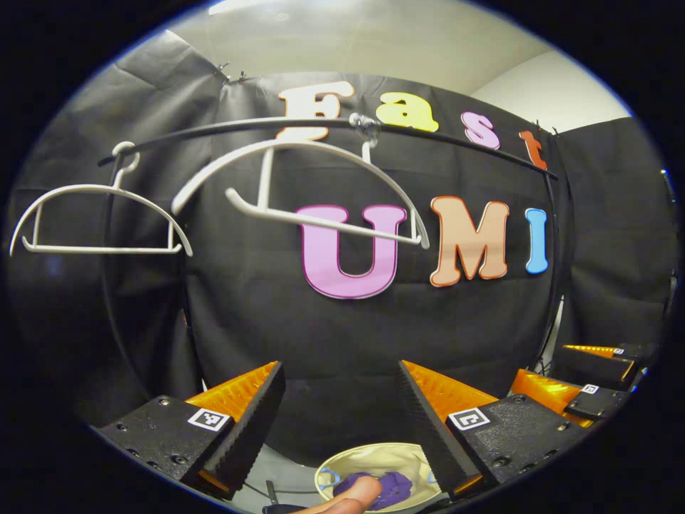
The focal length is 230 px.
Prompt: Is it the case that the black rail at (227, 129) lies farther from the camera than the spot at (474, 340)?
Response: No.

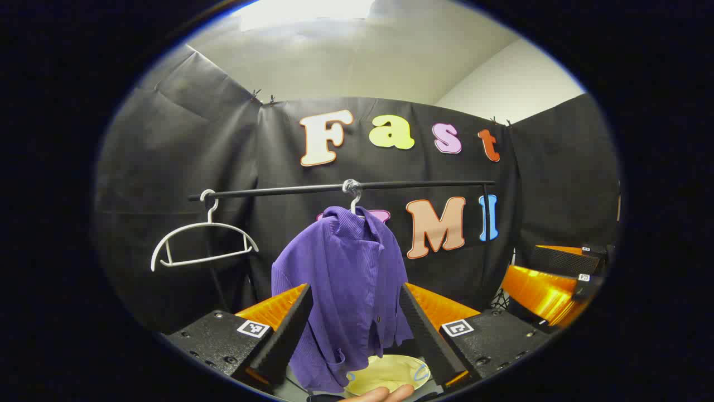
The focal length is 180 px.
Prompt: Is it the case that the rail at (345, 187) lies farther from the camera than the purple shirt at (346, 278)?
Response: Yes.

